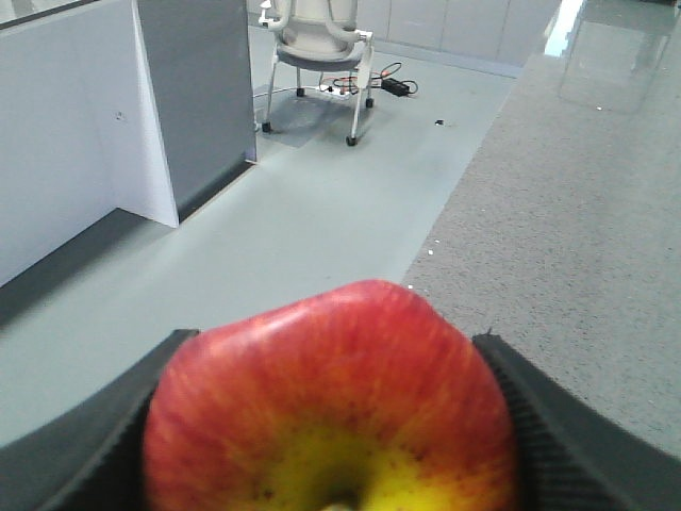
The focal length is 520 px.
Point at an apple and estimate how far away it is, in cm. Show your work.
Pixel: (344, 398)
Edge pixels: (153, 395), (501, 395)
Span in the image = 501 - 153 = 348 px
Actual span: about 6.0 cm
Depth = focal length * actual span / span in the image = 520 * 6.0 / 348 = 9.0 cm
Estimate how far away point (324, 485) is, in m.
0.087
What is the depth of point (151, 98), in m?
1.842
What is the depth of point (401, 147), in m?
2.795
